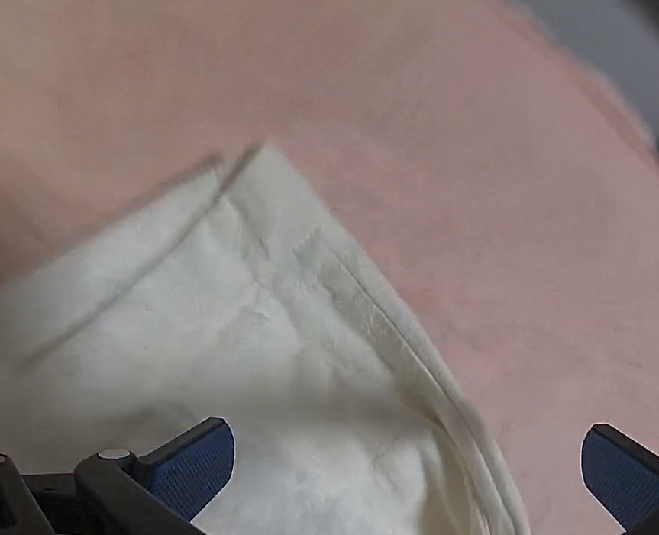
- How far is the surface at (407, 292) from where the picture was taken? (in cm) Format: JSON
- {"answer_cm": 25.0}
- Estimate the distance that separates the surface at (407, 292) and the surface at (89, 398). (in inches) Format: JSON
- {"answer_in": 5.6}
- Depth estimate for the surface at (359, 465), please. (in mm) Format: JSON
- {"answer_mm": 203}
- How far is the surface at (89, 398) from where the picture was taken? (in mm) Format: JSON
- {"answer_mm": 170}
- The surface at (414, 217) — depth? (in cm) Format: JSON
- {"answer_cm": 26.8}
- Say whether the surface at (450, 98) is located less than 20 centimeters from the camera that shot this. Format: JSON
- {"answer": false}
